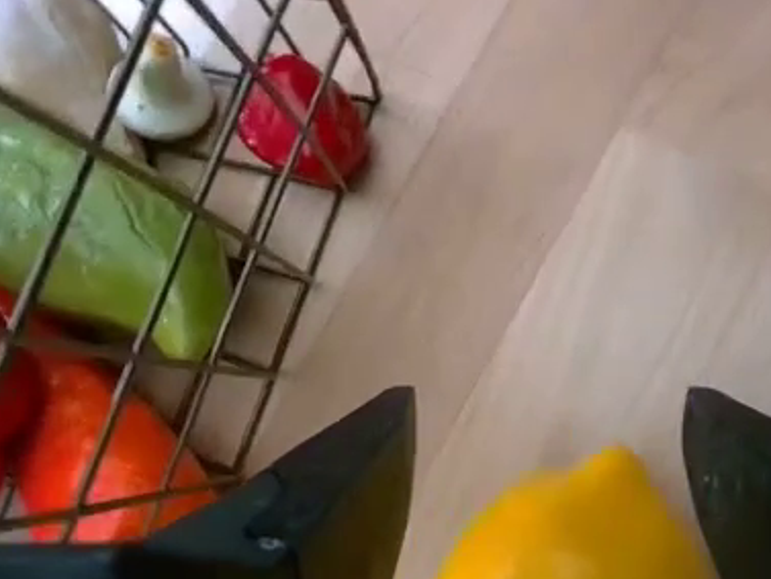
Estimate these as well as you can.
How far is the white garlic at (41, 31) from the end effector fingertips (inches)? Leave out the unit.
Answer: 7.3
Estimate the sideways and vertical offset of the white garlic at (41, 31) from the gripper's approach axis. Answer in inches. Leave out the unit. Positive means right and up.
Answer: -5.3, 2.6
